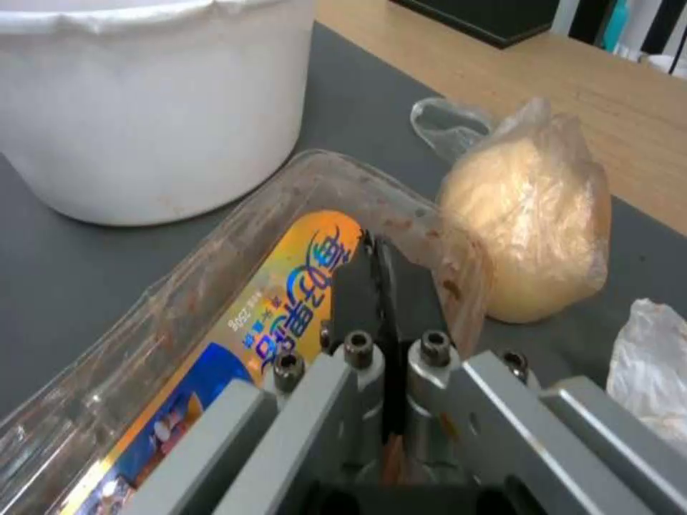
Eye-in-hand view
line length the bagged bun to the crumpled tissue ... 5.7cm.
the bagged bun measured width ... 6.5cm.
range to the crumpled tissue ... 12.7cm.
